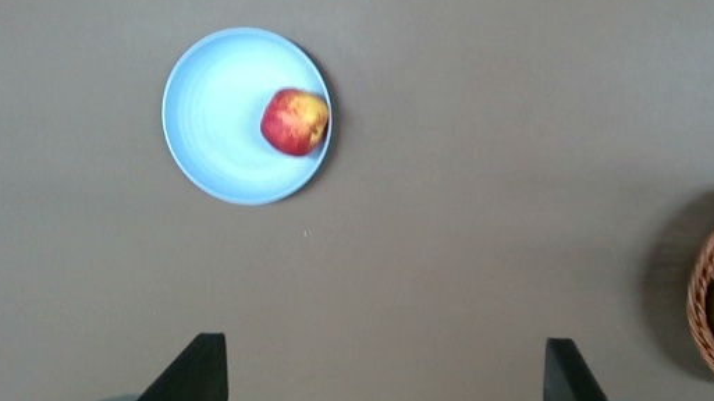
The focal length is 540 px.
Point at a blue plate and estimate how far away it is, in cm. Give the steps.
Position in the image: (226, 78)
Endpoints: (247, 28), (247, 203)
Size in the image = 203 - 28 = 175 px
Actual size ≈ 20.1 cm
Distance from the camera = focal length * actual size / size in the image = 540 * 20.1 / 175 = 62.0 cm
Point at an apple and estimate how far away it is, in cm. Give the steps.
Position in the image: (297, 116)
Endpoints: (284, 151), (305, 91)
Size in the image = sqrt((305 - 284)^2 + (151 - 91)^2) = 64 px
Actual size ≈ 6.9 cm
Distance from the camera = focal length * actual size / size in the image = 540 * 6.9 / 64 = 58.2 cm
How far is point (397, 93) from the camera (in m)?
0.626
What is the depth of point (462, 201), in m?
0.637
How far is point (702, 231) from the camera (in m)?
0.626
